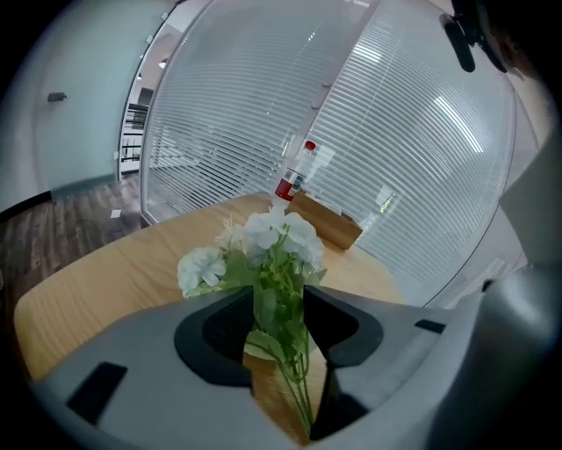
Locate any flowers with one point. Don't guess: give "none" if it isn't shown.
(276, 239)
